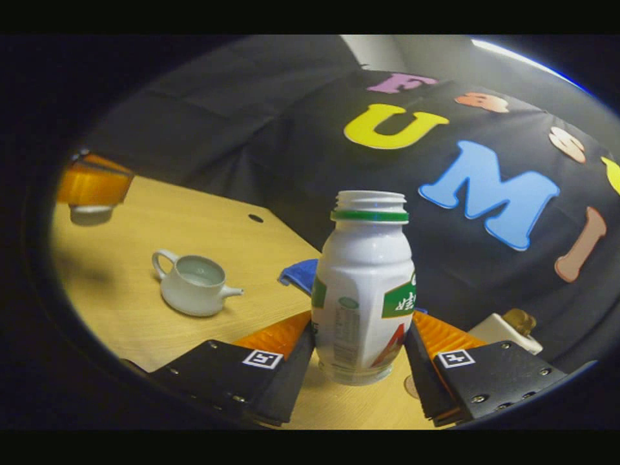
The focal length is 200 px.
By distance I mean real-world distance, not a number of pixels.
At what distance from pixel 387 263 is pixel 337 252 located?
25 mm

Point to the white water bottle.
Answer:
[363,290]

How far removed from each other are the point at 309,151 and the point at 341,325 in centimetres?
67.9

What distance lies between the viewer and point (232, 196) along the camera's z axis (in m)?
0.723

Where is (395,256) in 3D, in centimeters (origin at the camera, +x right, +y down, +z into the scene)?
(4.1, 1.3, 8.7)

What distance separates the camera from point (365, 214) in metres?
0.088

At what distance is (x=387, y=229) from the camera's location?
9.0cm

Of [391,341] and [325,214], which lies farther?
[325,214]

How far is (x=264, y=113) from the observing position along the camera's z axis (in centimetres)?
58.6

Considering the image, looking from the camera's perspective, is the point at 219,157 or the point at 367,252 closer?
the point at 367,252

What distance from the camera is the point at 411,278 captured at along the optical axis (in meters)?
0.090

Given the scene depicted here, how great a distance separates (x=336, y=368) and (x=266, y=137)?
0.757m

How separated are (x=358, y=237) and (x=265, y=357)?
79 millimetres

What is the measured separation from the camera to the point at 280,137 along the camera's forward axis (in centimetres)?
62.8

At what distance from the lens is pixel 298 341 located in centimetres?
9.5

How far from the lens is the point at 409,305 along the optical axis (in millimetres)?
89

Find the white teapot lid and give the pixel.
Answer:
[88, 214]

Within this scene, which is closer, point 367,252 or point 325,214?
point 367,252

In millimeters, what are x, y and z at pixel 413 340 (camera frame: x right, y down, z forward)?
(57, 71, 85)
